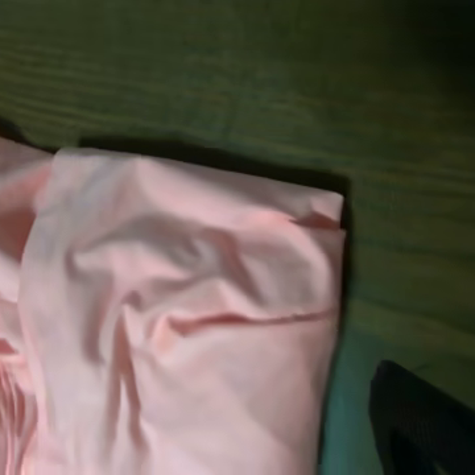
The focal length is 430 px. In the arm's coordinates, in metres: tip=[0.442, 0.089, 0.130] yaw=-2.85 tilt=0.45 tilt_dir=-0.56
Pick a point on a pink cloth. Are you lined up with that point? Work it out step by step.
Pink cloth: pixel (128, 272)
Where the gripper would land: (254, 289)
Error right in the image ~ -0.062 m
Error up in the image ~ 0.004 m
Image right, in the arm's axes = (cos(yaw), sin(yaw)) = (cos(-2.85), sin(-2.85)) = (-0.958, -0.287)
Image up, in the arm's axes = (-sin(yaw), cos(yaw)) = (0.287, -0.958)
Move = error right * image right + error up * image up = -0.062 * (-0.958, -0.287) + 0.004 * (0.287, -0.958) = (0.061, 0.014) m
Target = tip + move = (0.442, 0.089) + (0.061, 0.014) = (0.503, 0.103) m
Distance to move = sqrt(0.061**2 + 0.014**2) = 0.063 m
Lined up (within 0.02 m)? 0.063 >= 0.02, so no
